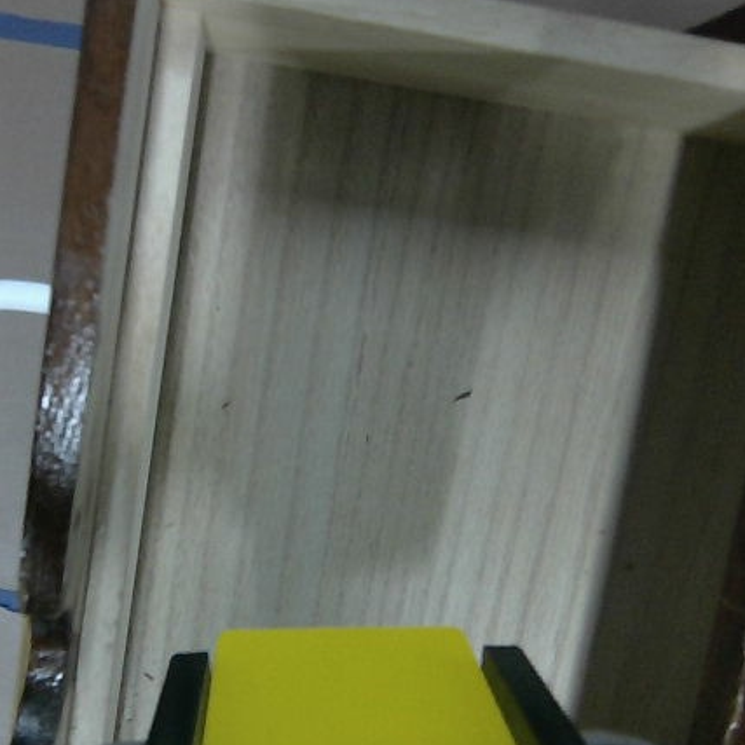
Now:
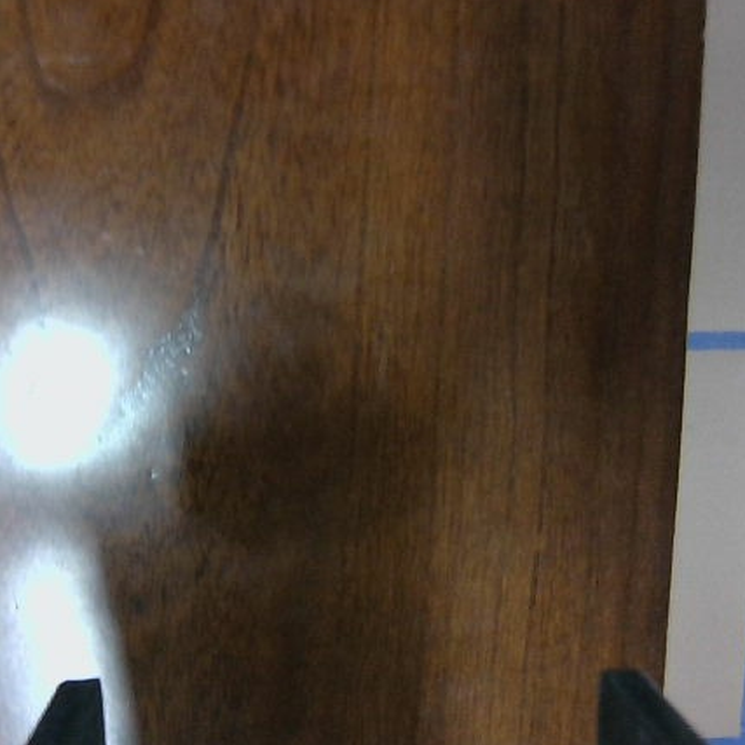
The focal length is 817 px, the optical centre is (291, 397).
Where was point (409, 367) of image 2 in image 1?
out of view
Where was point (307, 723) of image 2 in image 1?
out of view
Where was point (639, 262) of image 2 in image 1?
out of view
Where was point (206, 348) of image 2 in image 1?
out of view
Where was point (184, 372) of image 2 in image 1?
out of view
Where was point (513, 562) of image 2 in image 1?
out of view
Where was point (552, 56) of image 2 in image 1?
out of view
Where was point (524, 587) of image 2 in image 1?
out of view
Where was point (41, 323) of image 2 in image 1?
out of view
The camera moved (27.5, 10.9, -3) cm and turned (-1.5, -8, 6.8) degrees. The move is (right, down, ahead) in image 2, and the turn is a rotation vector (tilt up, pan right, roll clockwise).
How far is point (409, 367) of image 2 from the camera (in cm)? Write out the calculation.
Match in image 1: out of view, so can't triangulate
Estimated depth: about 21.7 cm
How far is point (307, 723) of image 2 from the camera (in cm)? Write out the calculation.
Match in image 1: out of view, so can't triangulate
Estimated depth: about 23.6 cm
